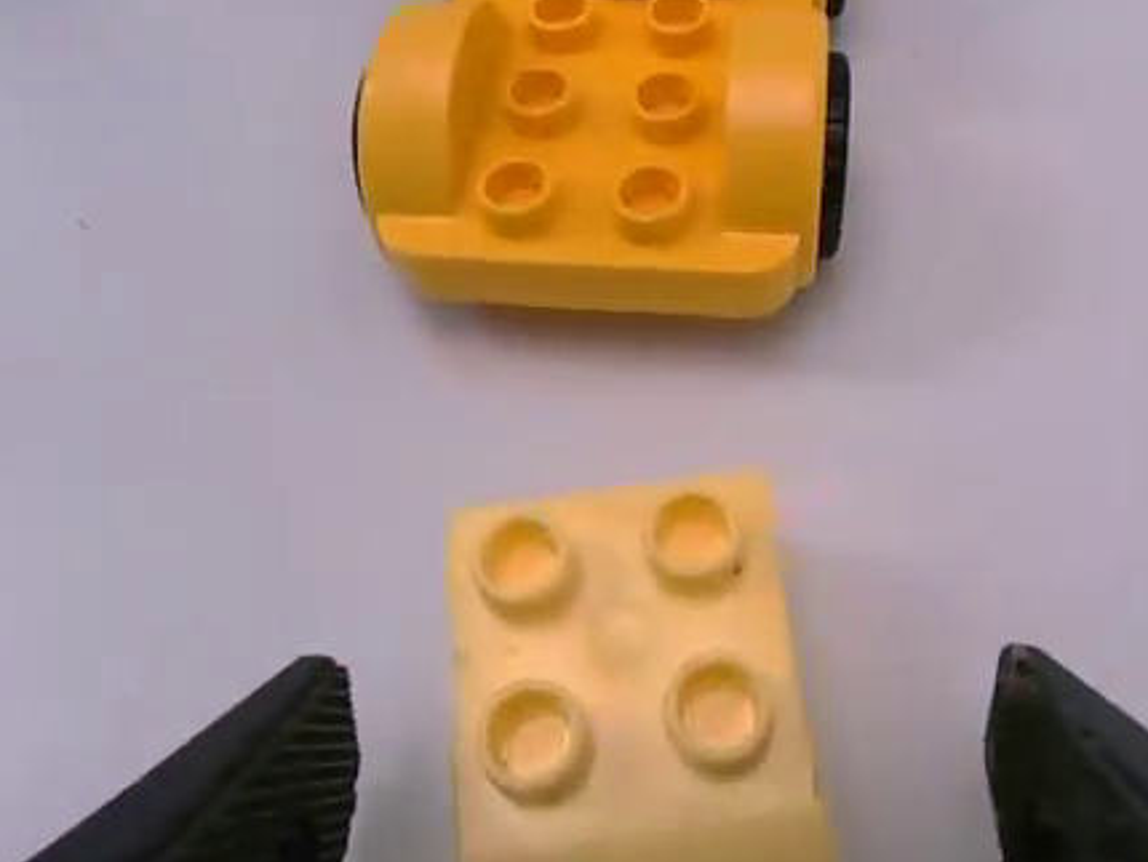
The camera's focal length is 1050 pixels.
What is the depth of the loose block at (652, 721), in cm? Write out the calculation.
Physical span ~ 3.1 cm
Endpoints: (458, 733), (805, 713)
Apparent span = sqrt((805 - 458)**2 + (733 - 713)**2) = 348 px
Distance from the camera = focal length * physical span / apparent span = 1050 * 3.1 / 348 = 9.4 cm
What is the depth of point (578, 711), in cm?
9.0
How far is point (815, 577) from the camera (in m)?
0.121
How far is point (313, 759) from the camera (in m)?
0.086
